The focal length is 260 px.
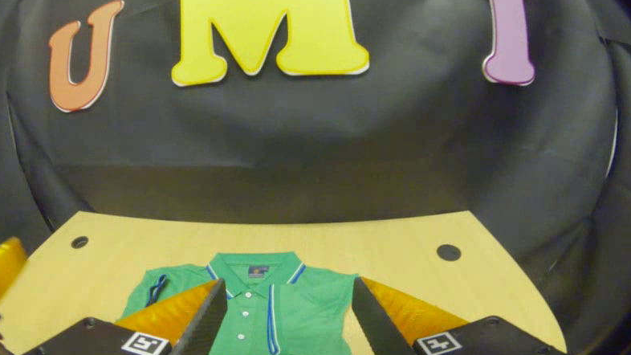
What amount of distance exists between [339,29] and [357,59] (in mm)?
66

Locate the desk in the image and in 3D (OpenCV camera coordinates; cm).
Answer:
(409, 238), at (20.7, 14.9, 52.2)

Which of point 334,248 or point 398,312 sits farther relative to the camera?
point 334,248

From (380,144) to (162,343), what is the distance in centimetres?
44.6

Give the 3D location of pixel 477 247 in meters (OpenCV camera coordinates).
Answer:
(0.365, 0.177, 0.470)

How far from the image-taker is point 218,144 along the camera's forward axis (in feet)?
1.456

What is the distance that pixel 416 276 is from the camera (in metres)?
0.413

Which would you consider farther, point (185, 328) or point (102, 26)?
point (102, 26)

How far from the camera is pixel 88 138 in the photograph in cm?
41.7

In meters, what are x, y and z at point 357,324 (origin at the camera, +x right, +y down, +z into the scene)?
(0.069, 0.247, 0.323)

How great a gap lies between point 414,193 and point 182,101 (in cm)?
51.7

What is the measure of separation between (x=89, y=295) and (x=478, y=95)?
2.775 ft

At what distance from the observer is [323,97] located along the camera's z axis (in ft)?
1.330

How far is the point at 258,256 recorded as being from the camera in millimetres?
461

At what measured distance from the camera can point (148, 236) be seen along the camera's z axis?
1.595ft

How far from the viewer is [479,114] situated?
16.38 inches

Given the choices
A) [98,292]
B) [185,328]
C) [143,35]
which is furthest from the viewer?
[143,35]

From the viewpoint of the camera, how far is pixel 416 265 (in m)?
0.441
